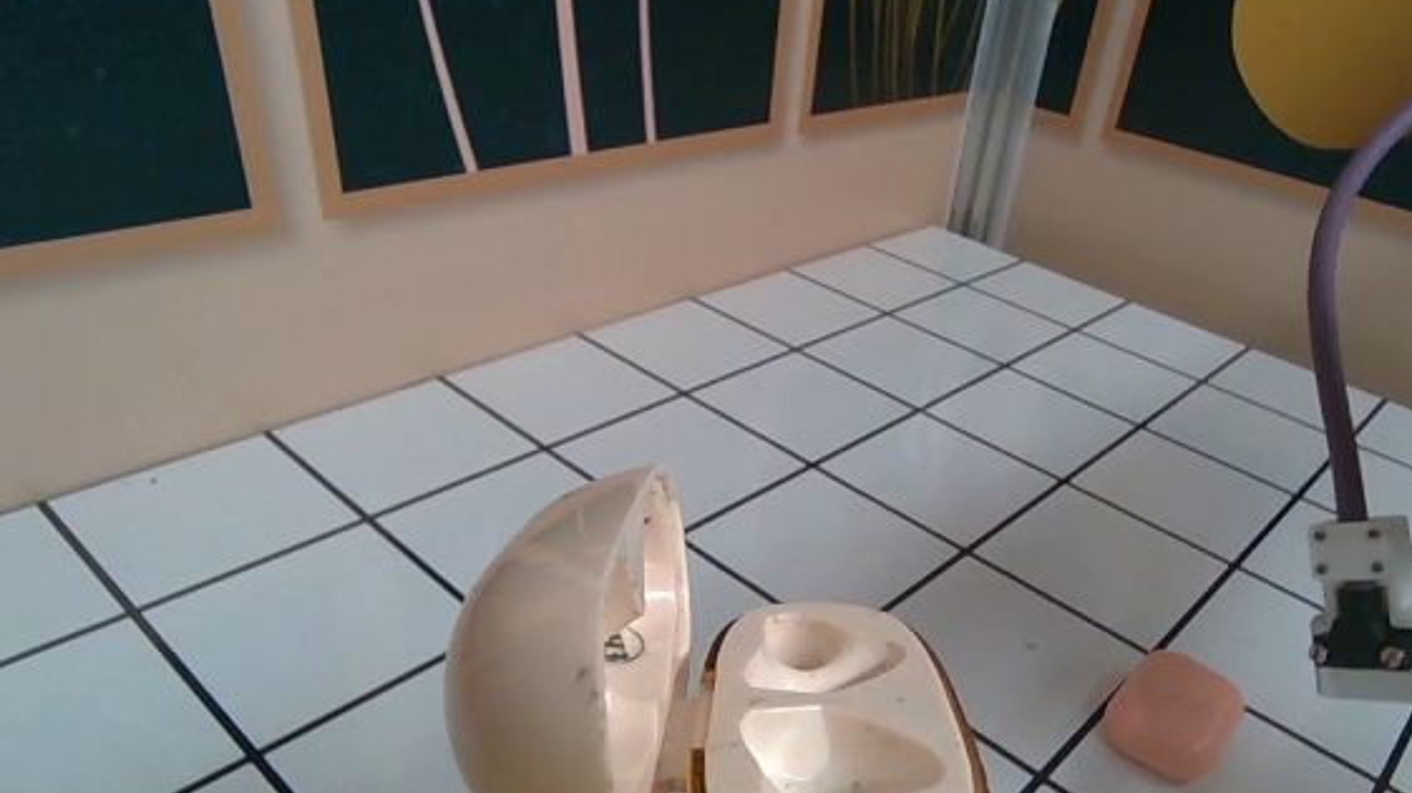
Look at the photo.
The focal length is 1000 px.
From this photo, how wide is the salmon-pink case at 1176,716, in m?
0.045 m
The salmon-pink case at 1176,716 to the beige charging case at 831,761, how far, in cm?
33.7 cm
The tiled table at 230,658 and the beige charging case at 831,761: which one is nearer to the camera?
The beige charging case
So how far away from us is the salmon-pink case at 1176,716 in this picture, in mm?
382 mm
